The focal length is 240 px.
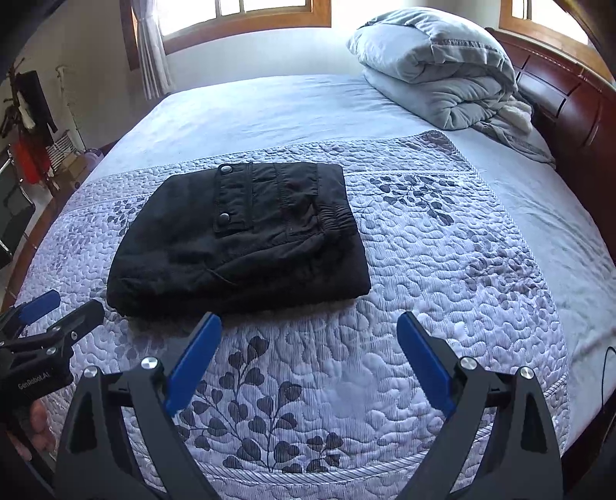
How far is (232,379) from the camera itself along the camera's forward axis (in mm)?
208

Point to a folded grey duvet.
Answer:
[435,65]

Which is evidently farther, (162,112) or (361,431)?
(162,112)

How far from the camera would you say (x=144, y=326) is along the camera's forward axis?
0.24 meters

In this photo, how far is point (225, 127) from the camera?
62.7cm

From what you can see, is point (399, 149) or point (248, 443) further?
point (399, 149)

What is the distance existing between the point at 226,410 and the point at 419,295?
0.820 feet

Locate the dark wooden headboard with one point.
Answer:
(570, 100)

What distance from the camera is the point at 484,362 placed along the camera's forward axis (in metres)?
0.20

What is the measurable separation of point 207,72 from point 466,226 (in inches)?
67.24

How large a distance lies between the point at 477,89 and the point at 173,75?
1758 millimetres

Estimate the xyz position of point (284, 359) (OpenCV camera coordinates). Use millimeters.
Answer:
(-25, 107, 222)

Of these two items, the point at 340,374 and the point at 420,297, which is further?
the point at 420,297

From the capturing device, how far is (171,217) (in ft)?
0.86

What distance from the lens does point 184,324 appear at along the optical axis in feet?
0.80

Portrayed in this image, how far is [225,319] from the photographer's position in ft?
0.82

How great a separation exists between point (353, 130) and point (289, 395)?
1.973 feet

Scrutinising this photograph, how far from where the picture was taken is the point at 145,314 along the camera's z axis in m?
0.21

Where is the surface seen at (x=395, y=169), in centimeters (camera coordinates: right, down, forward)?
(17.2, -17.1, 43.4)
